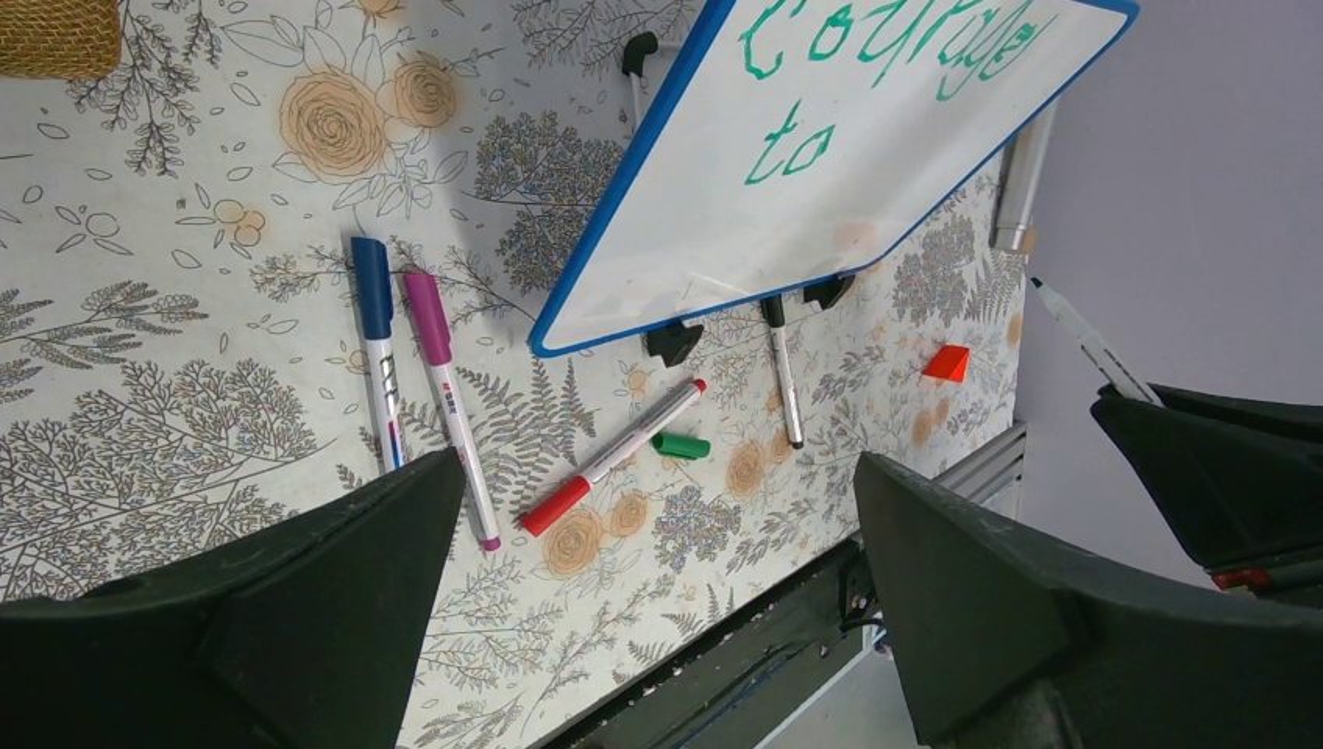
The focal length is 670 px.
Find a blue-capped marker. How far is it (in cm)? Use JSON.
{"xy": [365, 248], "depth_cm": 26.7}
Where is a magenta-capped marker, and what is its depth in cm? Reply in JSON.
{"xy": [420, 284], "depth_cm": 28.5}
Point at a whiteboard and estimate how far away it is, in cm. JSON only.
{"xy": [838, 105], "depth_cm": 25.9}
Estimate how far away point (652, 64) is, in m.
0.358
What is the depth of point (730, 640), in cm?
49.6
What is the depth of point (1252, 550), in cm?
27.6
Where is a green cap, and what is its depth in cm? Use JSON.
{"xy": [677, 445], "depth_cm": 41.1}
